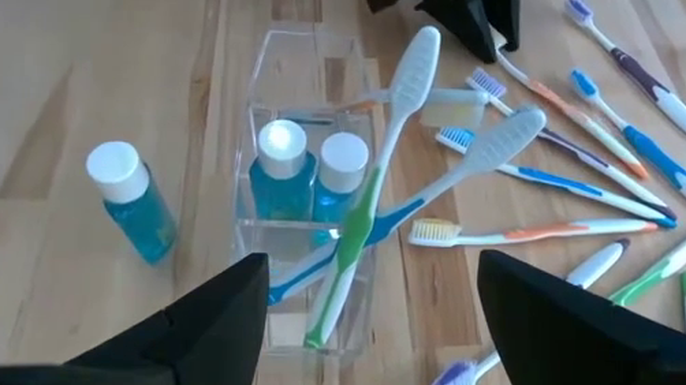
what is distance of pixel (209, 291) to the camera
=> 8.1 cm.
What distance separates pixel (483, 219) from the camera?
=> 30.7 cm.
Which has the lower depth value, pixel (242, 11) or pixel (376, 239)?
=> Pixel (376, 239).
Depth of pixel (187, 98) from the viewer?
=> 32.7 cm.
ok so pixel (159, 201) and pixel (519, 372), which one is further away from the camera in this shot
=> Pixel (159, 201).
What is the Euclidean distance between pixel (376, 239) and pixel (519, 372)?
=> 11.1 cm.
